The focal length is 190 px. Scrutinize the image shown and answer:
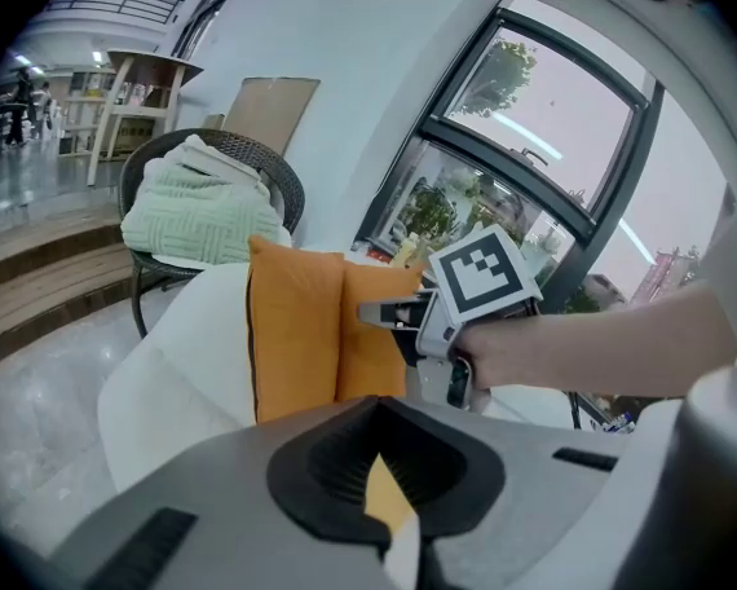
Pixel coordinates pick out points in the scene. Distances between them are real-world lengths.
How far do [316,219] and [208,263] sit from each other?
0.449m

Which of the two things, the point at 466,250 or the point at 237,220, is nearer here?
the point at 466,250

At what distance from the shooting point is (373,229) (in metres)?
0.993

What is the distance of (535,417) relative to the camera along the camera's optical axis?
60.8 cm

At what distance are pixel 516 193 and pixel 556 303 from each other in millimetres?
521

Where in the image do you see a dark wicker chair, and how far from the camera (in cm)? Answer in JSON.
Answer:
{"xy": [270, 170], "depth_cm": 61.2}

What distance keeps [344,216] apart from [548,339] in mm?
748

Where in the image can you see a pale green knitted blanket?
[201, 216]

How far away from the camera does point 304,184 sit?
69.6cm

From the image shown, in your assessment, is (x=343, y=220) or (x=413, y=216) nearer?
(x=343, y=220)

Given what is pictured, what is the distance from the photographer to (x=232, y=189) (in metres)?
0.403

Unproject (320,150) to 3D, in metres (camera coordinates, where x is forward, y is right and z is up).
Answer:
(0.630, -0.183, 0.535)

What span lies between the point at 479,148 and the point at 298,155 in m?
0.740

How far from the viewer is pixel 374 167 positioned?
0.684m

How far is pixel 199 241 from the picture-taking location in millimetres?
322

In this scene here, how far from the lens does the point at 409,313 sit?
0.190 metres

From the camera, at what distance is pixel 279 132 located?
660 millimetres

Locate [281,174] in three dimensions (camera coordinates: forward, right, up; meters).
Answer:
(0.615, -0.315, 0.435)

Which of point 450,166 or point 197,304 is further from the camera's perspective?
point 450,166
